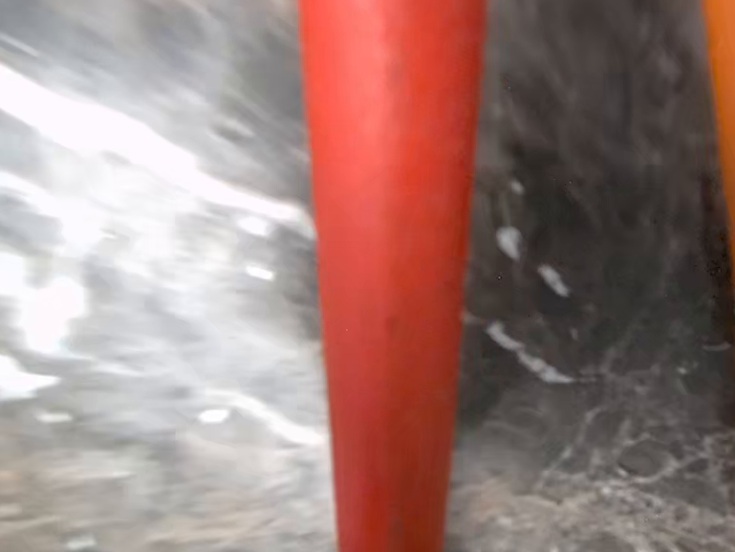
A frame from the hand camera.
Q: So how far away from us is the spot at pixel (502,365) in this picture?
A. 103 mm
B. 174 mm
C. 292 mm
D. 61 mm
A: A.
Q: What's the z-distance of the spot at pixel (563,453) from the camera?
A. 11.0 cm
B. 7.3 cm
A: A.
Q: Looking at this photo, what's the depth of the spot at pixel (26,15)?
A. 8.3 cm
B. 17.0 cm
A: A.
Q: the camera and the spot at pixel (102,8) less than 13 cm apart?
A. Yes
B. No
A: A.
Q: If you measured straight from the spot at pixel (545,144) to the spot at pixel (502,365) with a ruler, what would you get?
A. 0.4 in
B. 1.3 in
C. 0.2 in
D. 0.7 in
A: B.
